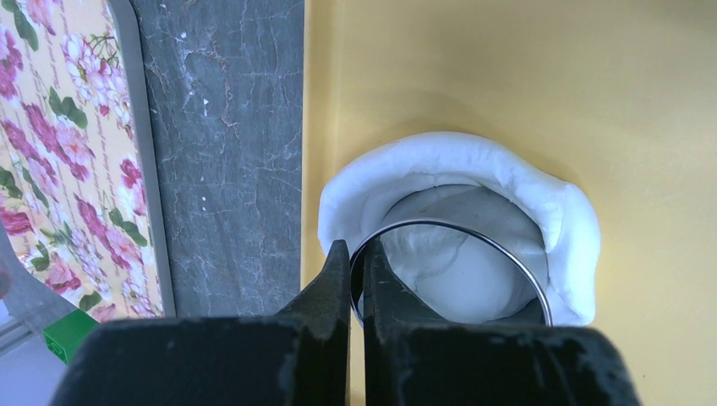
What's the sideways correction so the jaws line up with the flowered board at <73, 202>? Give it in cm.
left: 22.6 cm
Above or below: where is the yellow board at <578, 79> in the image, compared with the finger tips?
above
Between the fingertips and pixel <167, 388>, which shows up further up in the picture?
the fingertips
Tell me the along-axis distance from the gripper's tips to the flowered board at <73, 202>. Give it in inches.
roughly 4.0 in
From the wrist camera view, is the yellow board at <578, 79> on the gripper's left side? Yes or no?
no
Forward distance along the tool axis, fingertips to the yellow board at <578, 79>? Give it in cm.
roughly 1.8 cm
